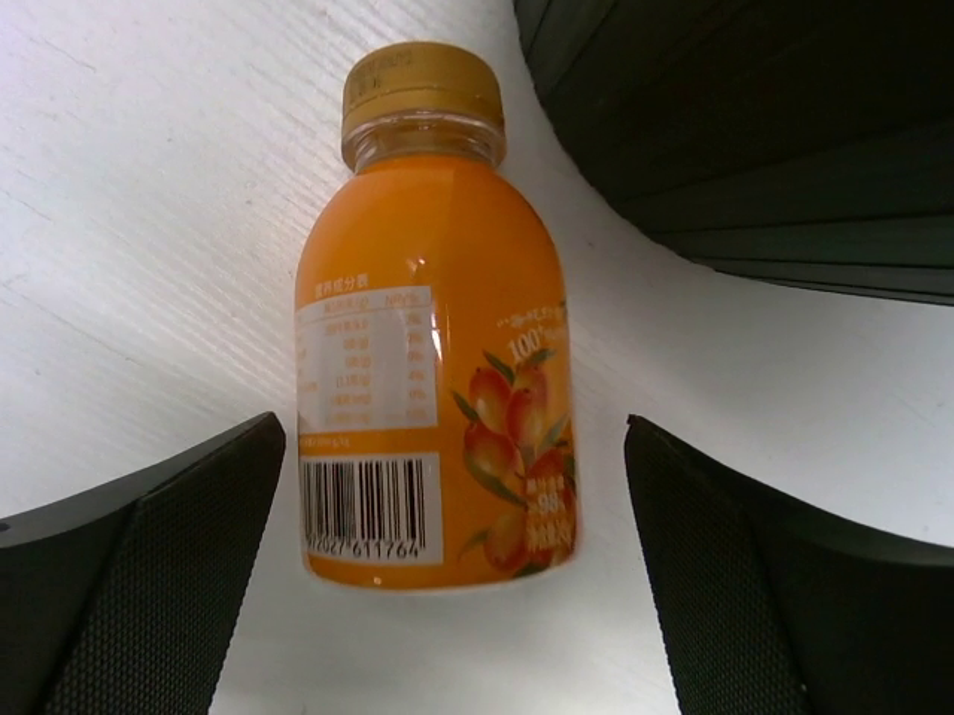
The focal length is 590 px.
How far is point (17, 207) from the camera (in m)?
0.151
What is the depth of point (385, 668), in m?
0.183
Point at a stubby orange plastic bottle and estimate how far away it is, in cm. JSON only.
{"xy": [438, 465], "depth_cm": 10.2}
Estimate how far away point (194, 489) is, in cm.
10.6
